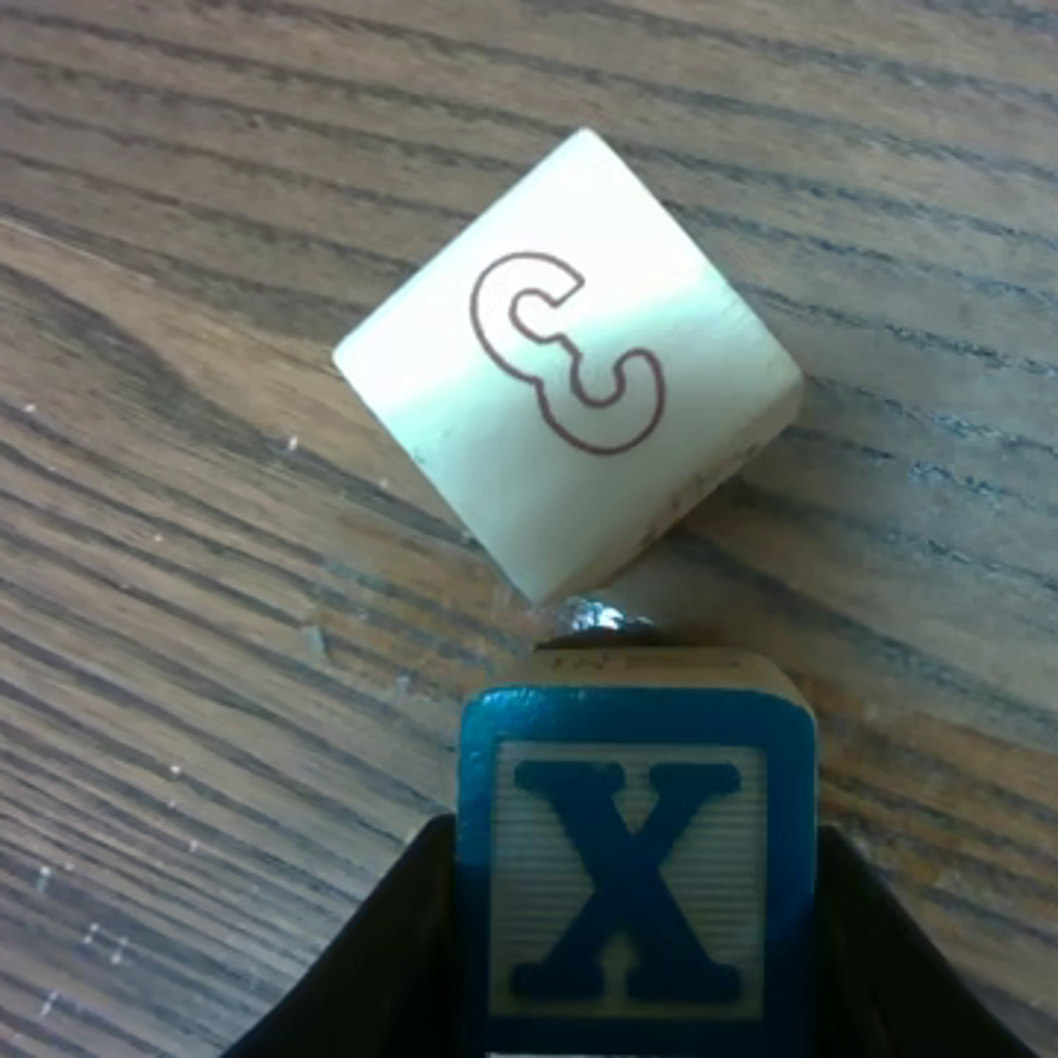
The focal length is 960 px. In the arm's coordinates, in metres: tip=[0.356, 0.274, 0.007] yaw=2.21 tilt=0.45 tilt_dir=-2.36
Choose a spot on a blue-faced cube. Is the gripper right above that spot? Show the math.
Blue-faced cube: at (636, 762)
Going straight down, the gripper lands at: (662, 874)
Offset right in the picture ≈ -0.001 m
Offset up in the picture ≈ 0.016 m
Picture right, in the arm's axes = (cos(yaw), sin(yaw)) = (cos(2.21), sin(2.21)) = (-0.597, 0.803)
Picture up, in the arm's axes = (-sin(yaw), cos(yaw)) = (-0.803, -0.597)
Move = offset right × picture right + offset up × picture up = -0.001 × (-0.597, 0.803) + 0.016 × (-0.803, -0.597) = (-0.012, -0.010) m
Goal = tip + move = (0.356, 0.274) + (-0.012, -0.010) = (0.344, 0.264) m
Length of the move = √((-0.012)² + (-0.010)²) = 0.016 m
Lined up (within 0.02 m)? 0.016 < 0.02, so yes
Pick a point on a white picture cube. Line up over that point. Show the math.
White picture cube: at (577, 380)
Going straight down, the gripper lands at: (662, 874)
Offset right in the picture ≈ -0.006 m
Offset up in the picture ≈ 0.047 m
Picture right, in the arm's axes = (cos(yaw), sin(yaw)) = (cos(2.21), sin(2.21)) = (-0.597, 0.803)
Picture up, in the arm's axes = (-sin(yaw), cos(yaw)) = (-0.803, -0.597)
Move = offset right × picture right + offset up × picture up = -0.006 × (-0.597, 0.803) + 0.047 × (-0.803, -0.597) = (-0.034, -0.033) m
Goal = tip + move = (0.356, 0.274) + (-0.034, -0.033) = (0.322, 0.241) m
Length of the move = √((-0.034)² + (-0.033)²) = 0.047 m
Already lined up (within 0.02 m)? 0.047 ≥ 0.02, so no
